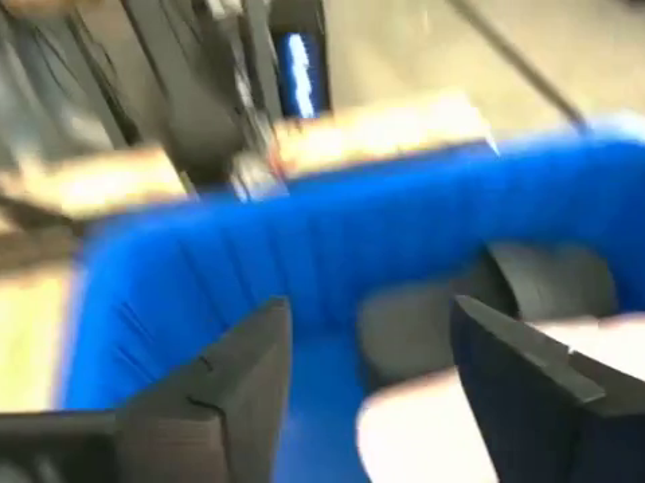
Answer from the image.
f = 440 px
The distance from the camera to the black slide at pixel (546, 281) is 0.35 meters.
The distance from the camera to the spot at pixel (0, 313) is 0.51 meters.
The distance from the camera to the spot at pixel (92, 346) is 0.26 meters.
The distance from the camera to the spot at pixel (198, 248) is 0.35 meters.
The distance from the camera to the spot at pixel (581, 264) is 0.37 meters.
